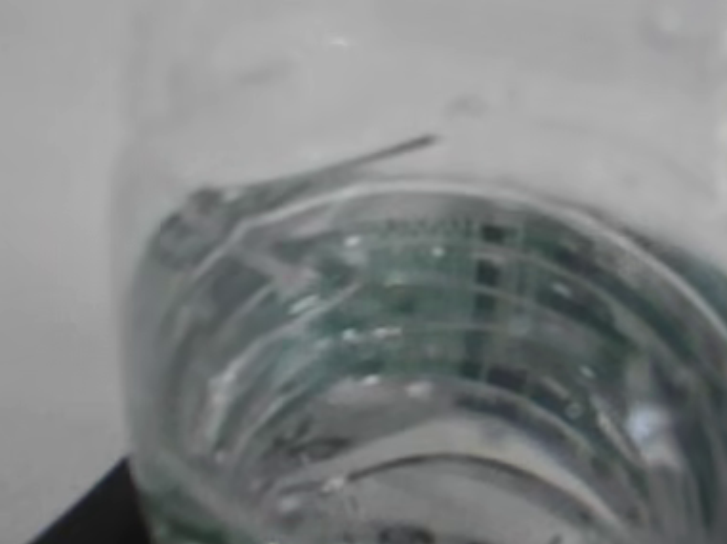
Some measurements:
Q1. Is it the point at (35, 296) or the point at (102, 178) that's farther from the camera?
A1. point at (102, 178)

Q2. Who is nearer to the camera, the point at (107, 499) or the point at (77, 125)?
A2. point at (107, 499)

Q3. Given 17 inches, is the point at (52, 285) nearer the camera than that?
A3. Yes.

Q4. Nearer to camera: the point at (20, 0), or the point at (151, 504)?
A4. point at (151, 504)

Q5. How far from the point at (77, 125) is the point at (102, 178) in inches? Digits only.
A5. 1.0

